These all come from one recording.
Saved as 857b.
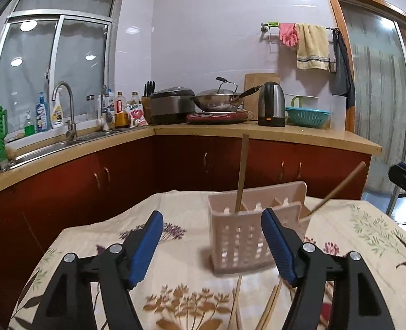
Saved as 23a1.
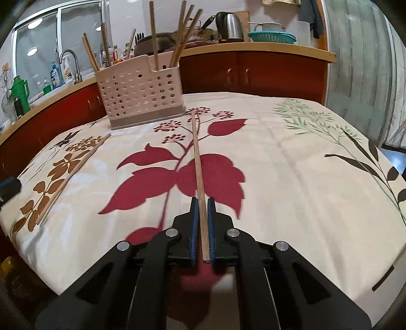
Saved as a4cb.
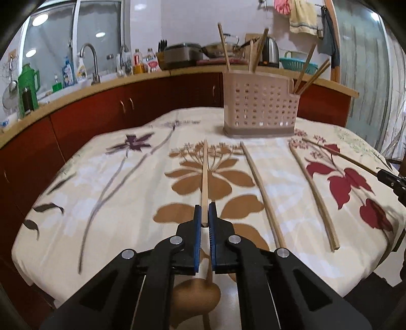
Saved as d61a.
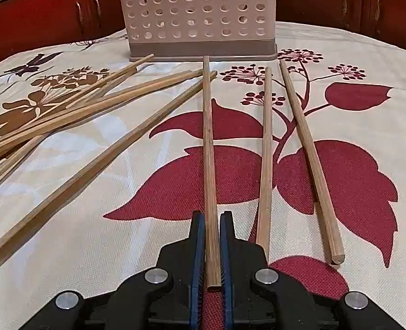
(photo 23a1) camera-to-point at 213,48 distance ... 56.1 cm
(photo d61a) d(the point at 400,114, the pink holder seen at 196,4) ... 23.1 cm
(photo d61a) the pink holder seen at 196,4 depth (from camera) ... 27.3 cm
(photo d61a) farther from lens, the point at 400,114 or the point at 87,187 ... the point at 400,114
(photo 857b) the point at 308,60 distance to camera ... 81.5 cm
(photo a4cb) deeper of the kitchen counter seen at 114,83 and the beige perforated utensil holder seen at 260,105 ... the kitchen counter
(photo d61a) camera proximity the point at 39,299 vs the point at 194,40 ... the point at 39,299
